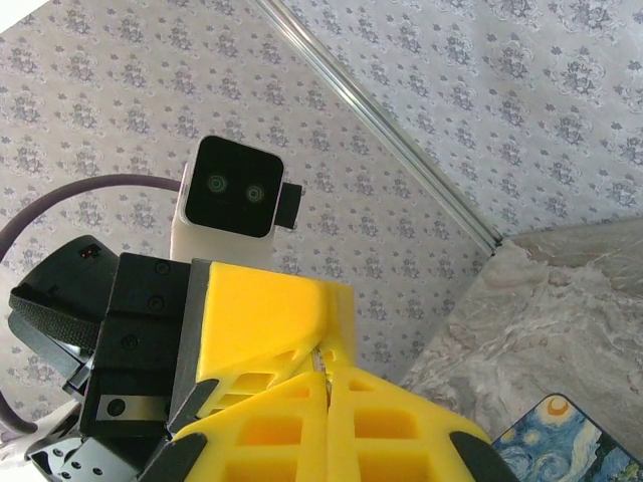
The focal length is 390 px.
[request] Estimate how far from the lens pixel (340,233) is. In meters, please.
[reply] 0.770
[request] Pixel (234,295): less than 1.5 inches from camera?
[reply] no
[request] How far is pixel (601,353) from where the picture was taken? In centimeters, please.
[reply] 45.4
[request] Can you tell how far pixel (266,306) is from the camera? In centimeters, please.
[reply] 8.7
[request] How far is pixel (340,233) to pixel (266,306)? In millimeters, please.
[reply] 685
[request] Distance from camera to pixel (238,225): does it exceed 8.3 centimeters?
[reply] yes
